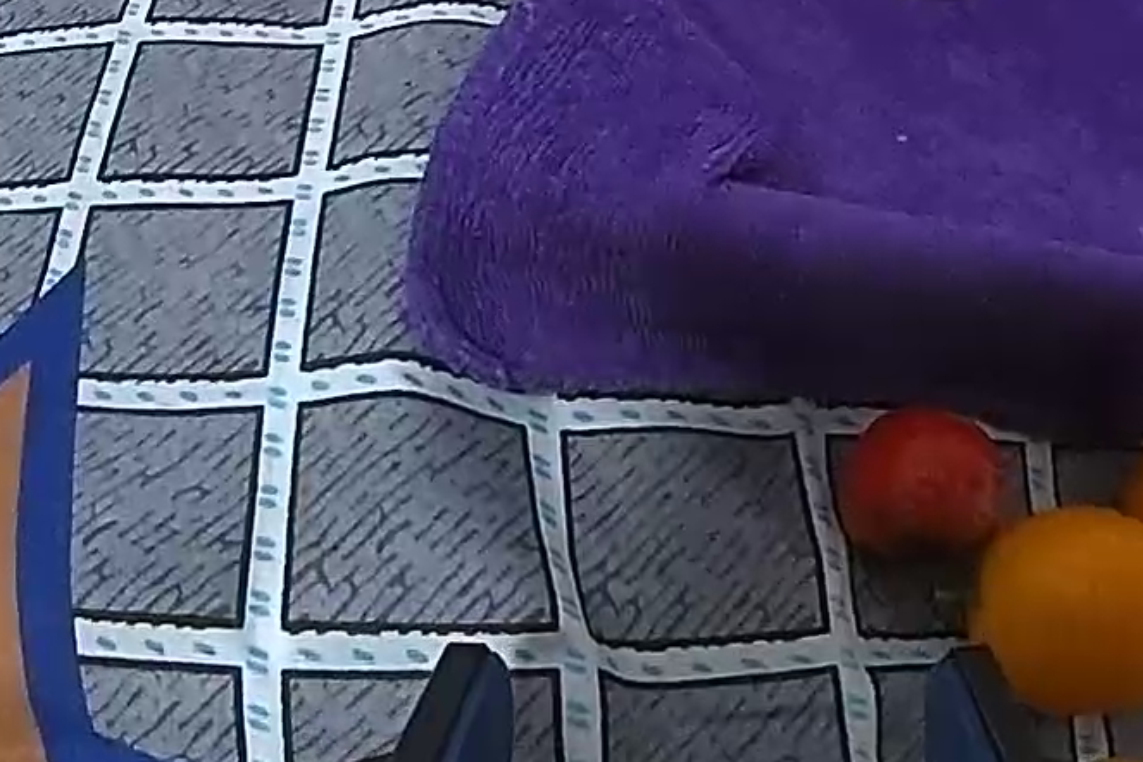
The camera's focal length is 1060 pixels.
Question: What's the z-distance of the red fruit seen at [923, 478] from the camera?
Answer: Somewhere near 14.9 centimeters.

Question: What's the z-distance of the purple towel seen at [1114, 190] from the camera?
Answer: Somewhere near 21.1 centimeters.

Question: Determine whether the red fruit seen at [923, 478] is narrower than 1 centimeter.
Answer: no

